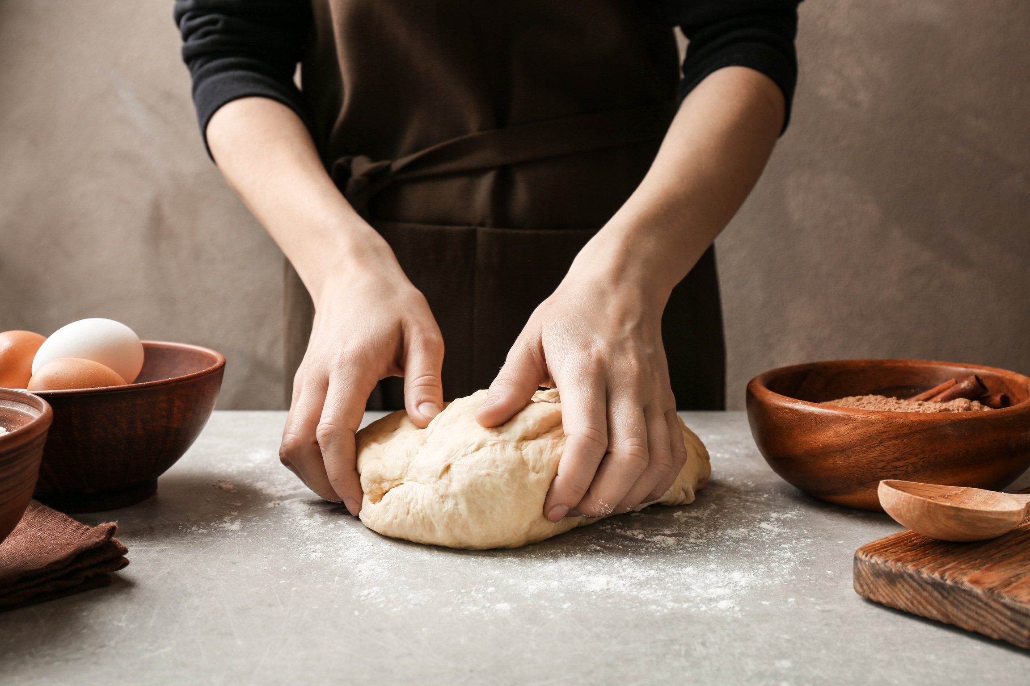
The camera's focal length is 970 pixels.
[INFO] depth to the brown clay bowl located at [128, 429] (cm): 49.7
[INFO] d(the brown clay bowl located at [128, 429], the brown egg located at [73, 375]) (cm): 3.9
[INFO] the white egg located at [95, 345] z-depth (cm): 54.9
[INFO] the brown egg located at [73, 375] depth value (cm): 49.8
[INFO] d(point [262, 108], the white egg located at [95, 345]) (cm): 22.1
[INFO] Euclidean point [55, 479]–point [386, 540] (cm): 17.5
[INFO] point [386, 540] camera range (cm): 50.1
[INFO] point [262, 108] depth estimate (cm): 68.1
